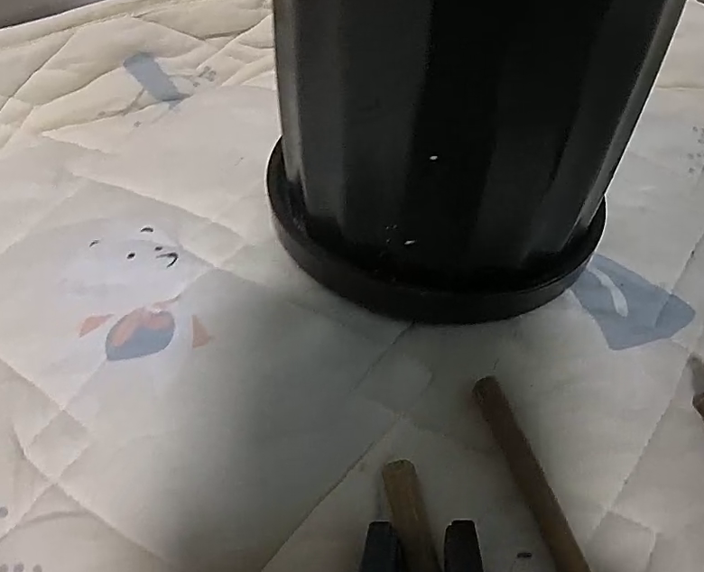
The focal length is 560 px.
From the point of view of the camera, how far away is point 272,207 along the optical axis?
0.17 m

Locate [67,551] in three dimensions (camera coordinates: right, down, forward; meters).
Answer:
(-0.075, 0.062, 0.117)

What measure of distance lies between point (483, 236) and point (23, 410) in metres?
0.14

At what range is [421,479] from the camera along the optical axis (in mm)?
128

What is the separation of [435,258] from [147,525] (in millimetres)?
100

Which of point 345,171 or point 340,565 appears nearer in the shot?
point 340,565

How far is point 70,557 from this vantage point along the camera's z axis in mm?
116

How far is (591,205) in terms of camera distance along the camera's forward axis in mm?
147

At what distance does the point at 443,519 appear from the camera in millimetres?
122

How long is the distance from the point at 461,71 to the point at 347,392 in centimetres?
8.5

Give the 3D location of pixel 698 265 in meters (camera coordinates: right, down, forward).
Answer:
(0.124, -0.012, 0.175)

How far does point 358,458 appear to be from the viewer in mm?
132

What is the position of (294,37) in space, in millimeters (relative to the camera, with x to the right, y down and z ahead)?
(-14, -58, 119)

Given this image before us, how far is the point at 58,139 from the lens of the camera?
22.5 cm

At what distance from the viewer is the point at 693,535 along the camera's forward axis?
11.5cm

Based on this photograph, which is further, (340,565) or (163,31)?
(163,31)

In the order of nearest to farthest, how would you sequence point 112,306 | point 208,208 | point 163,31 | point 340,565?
1. point 340,565
2. point 112,306
3. point 208,208
4. point 163,31

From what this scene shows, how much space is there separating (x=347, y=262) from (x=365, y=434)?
4.8 cm

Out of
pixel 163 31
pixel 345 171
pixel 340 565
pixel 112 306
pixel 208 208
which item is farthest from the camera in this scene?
pixel 163 31

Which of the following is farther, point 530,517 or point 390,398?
point 390,398

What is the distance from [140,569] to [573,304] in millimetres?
144

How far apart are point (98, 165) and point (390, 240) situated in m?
0.14

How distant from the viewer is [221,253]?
0.18 m
